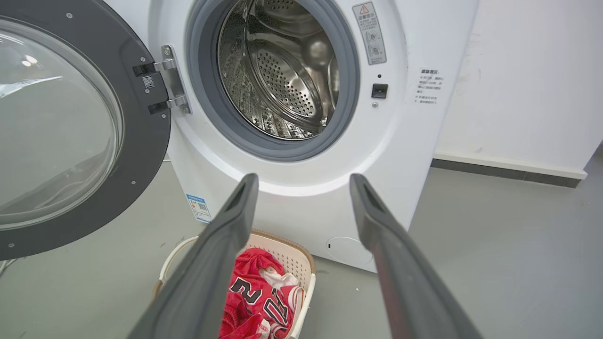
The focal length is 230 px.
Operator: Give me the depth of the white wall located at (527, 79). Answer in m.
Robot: 0.730 m.
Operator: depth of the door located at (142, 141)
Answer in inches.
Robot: 18.2 in.
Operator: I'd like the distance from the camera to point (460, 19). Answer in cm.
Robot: 26.7 cm.
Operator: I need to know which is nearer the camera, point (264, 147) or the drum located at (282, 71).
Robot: Point (264, 147).
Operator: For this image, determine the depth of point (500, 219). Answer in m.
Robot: 0.749 m.
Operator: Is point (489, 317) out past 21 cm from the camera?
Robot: Yes.
